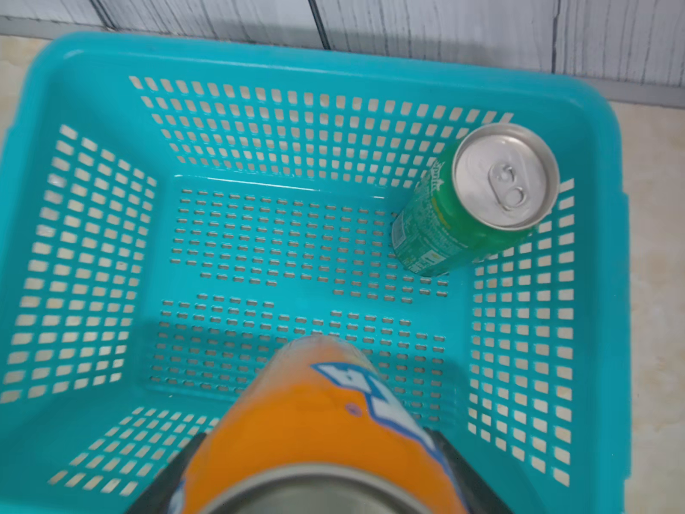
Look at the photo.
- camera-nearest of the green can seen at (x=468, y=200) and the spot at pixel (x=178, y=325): green can seen at (x=468, y=200)
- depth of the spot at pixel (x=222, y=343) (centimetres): 24.1
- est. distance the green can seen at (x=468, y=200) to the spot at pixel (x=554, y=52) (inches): 8.8
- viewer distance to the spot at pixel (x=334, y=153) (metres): 0.236
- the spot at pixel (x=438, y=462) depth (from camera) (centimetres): 6.1
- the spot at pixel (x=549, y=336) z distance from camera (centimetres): 18.8
